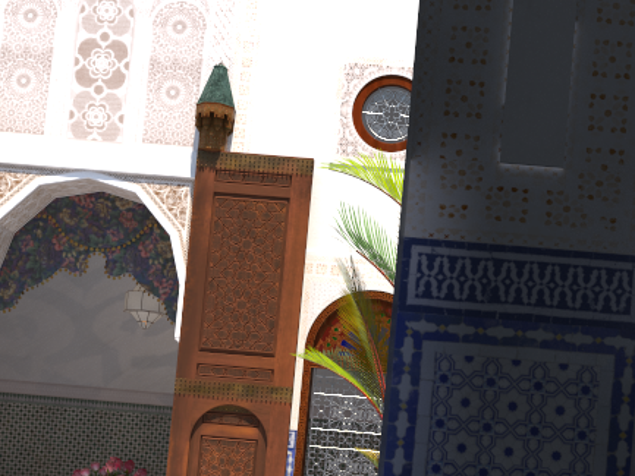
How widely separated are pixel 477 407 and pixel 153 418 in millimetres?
7218

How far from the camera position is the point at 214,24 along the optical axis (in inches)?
264

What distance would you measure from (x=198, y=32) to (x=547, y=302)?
5.26 metres

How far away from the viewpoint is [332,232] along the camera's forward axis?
6438 millimetres

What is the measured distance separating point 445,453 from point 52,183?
17.2 ft

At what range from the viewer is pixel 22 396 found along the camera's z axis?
876cm

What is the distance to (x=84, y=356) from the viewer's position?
8.78 m

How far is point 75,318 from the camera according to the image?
8.84 meters

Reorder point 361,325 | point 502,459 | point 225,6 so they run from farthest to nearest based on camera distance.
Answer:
point 225,6, point 361,325, point 502,459

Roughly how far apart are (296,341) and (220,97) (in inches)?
49.4

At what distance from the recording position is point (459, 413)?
1.61 metres

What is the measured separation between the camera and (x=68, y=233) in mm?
6830

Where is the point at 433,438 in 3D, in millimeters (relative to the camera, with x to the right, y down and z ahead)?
(146, 254, 1611)

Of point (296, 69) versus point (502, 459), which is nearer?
point (502, 459)

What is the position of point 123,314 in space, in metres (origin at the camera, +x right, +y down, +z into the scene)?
(-1.30, 0.52, 8.82)

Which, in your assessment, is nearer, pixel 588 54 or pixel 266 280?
pixel 588 54

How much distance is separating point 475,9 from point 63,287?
7447 millimetres

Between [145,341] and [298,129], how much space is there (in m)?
2.74

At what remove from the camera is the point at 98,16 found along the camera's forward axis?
6.77 metres

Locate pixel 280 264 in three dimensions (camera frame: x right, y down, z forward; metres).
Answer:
(-0.18, 0.13, 6.36)

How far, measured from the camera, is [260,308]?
632 cm

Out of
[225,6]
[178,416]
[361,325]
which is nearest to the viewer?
[361,325]
